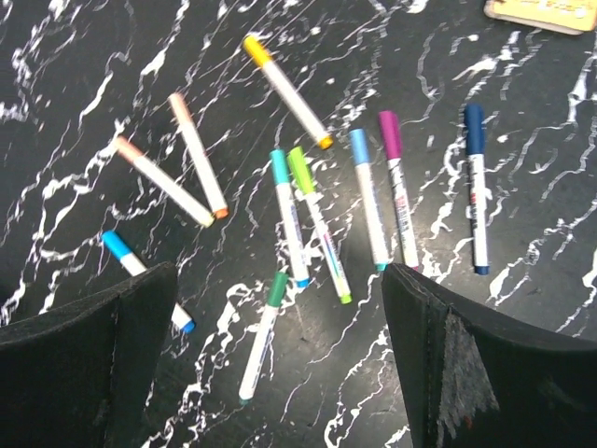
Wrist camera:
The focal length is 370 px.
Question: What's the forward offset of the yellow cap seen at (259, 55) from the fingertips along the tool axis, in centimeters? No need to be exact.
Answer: 24 centimeters

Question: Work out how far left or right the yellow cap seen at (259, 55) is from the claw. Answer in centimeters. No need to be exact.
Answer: left: 2 centimeters

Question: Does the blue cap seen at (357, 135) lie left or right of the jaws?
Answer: right

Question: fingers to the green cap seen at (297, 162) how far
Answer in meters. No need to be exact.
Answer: 0.18 meters

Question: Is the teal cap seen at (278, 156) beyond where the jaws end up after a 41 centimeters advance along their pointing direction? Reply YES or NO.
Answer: NO

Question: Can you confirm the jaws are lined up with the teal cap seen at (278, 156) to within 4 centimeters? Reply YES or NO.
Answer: NO

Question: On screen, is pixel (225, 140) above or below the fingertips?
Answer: above

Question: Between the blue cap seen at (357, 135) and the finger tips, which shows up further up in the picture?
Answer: the blue cap seen at (357, 135)

